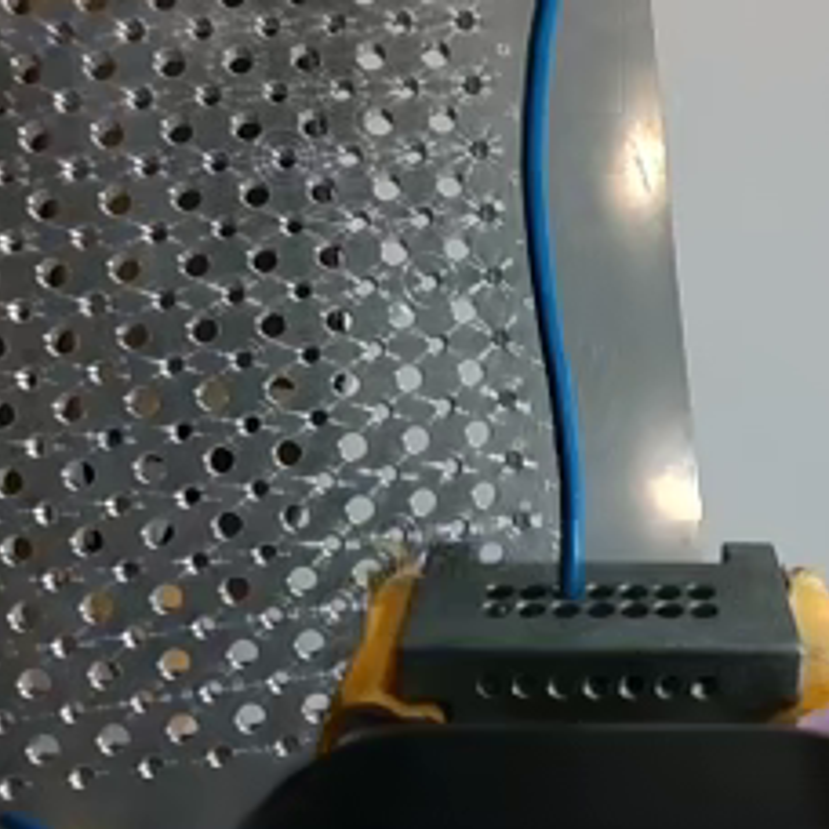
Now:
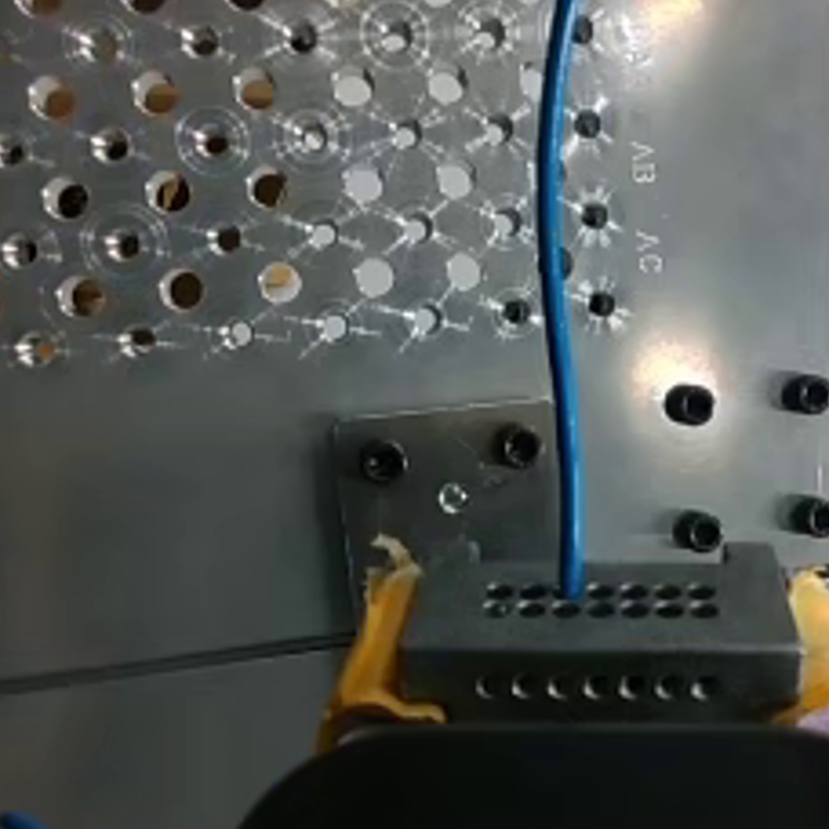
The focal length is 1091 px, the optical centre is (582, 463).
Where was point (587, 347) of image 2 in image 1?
hidden
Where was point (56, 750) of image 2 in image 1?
out of view
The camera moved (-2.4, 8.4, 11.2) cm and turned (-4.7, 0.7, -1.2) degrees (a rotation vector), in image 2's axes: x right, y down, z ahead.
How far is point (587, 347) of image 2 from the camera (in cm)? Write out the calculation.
Match in image 1: hidden, so can't triangulate
Depth: about 25.1 cm
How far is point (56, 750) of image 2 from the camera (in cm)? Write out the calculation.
Match in image 1: out of view, so can't triangulate
Depth: about 23.6 cm
